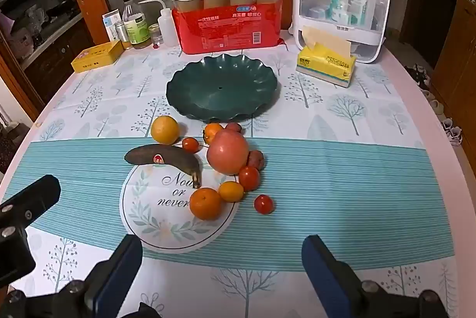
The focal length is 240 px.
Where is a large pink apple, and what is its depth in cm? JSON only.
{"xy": [228, 150], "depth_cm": 34.4}
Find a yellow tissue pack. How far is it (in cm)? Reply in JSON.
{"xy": [325, 58], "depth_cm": 46.4}
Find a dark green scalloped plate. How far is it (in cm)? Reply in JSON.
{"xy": [224, 87], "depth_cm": 50.7}
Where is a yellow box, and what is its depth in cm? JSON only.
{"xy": [95, 57], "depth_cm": 65.3}
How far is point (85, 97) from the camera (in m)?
0.585
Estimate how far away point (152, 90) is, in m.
0.547
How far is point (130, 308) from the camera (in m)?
0.278
